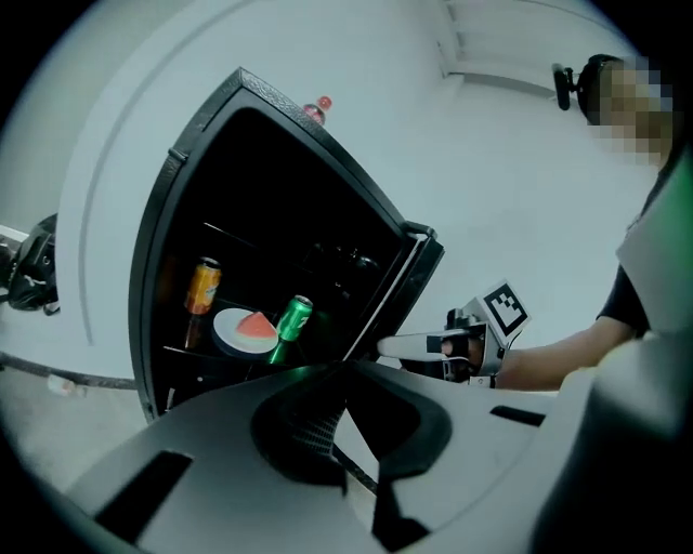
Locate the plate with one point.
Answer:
[229,327]

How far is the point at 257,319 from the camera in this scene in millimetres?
355

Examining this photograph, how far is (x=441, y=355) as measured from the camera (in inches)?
6.60

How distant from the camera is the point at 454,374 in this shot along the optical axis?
6.69 inches

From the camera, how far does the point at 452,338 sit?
170mm

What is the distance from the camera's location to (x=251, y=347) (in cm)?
31.3

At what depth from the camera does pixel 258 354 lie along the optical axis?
315 mm

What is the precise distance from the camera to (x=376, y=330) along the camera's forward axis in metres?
0.31

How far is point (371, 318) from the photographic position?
0.31 m

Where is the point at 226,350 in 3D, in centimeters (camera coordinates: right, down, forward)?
(-25.6, 15.4, 28.2)
